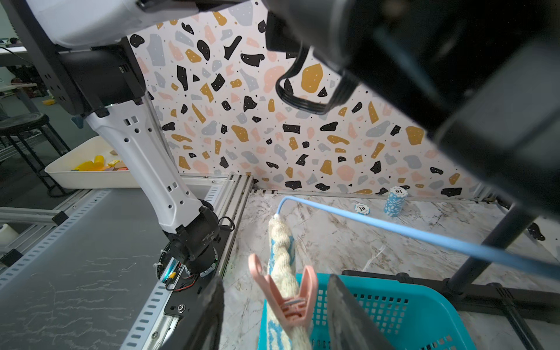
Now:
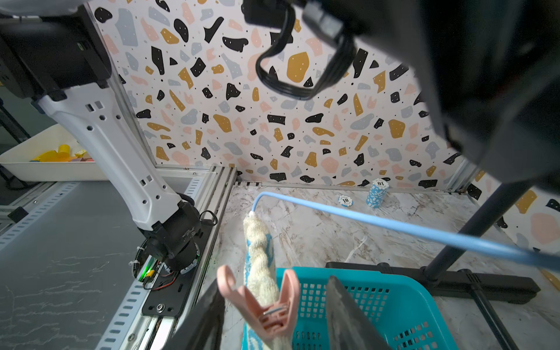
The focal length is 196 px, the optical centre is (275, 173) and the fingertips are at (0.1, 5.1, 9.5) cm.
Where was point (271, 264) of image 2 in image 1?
[293, 263]
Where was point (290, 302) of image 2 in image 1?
[308, 295]
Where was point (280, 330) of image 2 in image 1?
[299, 320]
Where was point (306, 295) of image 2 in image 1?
[321, 301]
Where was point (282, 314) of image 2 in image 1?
[300, 307]
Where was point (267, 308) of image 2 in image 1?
[288, 299]
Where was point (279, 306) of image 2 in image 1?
[299, 298]
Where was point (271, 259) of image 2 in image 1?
[292, 258]
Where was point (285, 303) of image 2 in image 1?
[304, 297]
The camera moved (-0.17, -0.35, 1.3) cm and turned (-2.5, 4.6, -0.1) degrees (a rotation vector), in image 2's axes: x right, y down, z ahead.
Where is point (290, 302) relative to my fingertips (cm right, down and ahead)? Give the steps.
Match in image 1: (308, 295)
Lens distortion: small
Without the rotation = (308, 295) rotated by (2.5, -4.6, 0.1) degrees = (291, 282)
Disparity in y = 282 - 302 = -20 px
Pixels from centre = 282 - 173 = 109 px
Depth = (focal length * move down - pixels from centre * move ahead) / disparity = (196 * (-0.35) - 109 * 1.3) / (-20) = (-68.6 - 141.7) / (-20) = -210.3 / (-20) = 10.5 cm
Right of the camera: about 0.8 cm
Down from the camera: about 6.4 cm
From the fingertips = (right, down, depth) - fingertips = (0.8, 6.4, 10.5) - (0.1, 5.1, 9.5) = (0.7, 1.3, 1.0) cm
If I closed now, would that point be between the fingertips? maybe
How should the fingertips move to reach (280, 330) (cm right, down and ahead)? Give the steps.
Match in image 1: (299, 320)
Lens distortion: small
Without the rotation = (299, 320) rotated by (2.5, -4.6, 0.1) degrees = (282, 306)
Disparity in y = 306 - 330 = -24 px
Pixels from centre = 306 - 173 = 133 px
Depth = (focal length * move down - pixels from centre * move ahead) / disparity = (196 * (-0.35) - 133 * 1.3) / (-24) = (-68.6 - 172.9) / (-24) = -241.5 / (-24) = 10.1 cm
Right of the camera: about 0.3 cm
Down from the camera: about 7.5 cm
From the fingertips = (right, down, depth) - fingertips = (0.3, 7.5, 10.1) - (0.1, 5.1, 9.5) = (0.2, 2.4, 0.6) cm
If I closed now, would that point be between the fingertips? no
